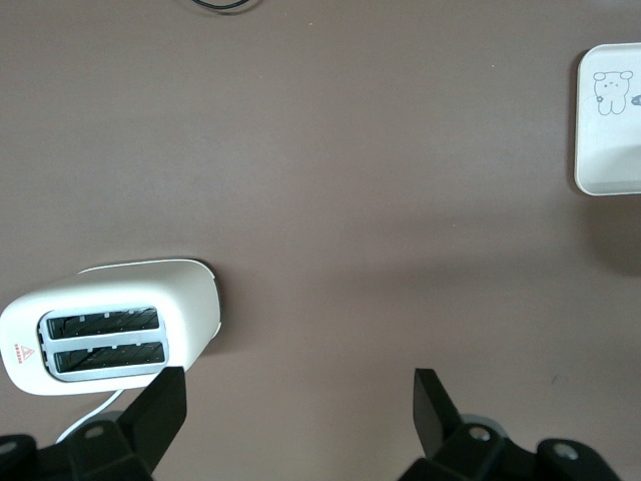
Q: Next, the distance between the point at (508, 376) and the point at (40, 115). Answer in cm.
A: 83.3 cm
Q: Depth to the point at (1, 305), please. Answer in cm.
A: 59.7 cm
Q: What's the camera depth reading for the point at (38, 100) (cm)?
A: 56.0 cm
